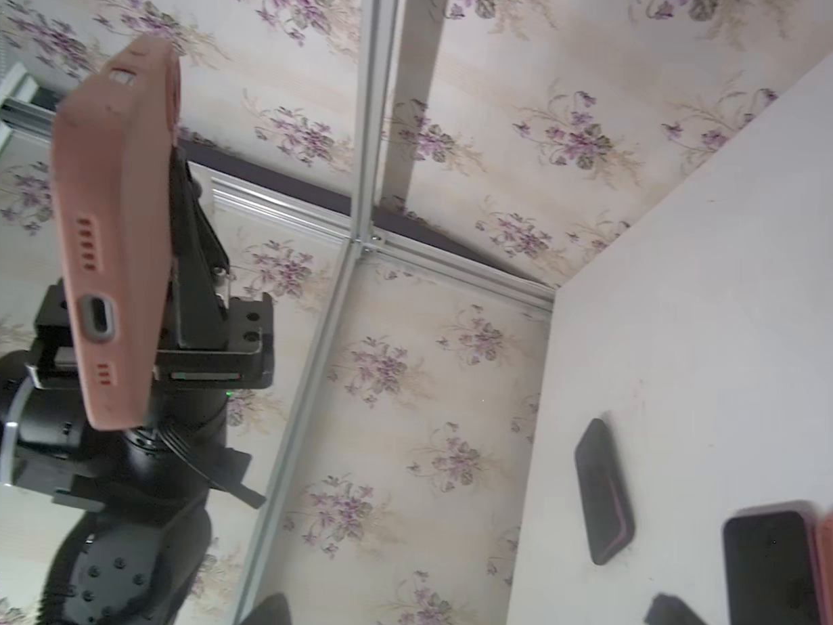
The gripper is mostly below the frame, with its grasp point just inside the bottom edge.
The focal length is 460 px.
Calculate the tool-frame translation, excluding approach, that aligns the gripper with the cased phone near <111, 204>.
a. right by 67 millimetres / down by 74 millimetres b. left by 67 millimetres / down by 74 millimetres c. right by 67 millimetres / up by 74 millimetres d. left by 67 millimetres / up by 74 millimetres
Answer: d.
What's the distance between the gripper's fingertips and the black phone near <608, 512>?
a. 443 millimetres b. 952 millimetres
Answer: a.
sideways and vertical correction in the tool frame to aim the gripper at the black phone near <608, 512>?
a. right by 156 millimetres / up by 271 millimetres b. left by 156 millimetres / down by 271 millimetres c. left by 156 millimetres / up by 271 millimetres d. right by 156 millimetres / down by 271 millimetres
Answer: d.
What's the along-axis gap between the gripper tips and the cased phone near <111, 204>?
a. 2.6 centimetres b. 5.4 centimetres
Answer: a.
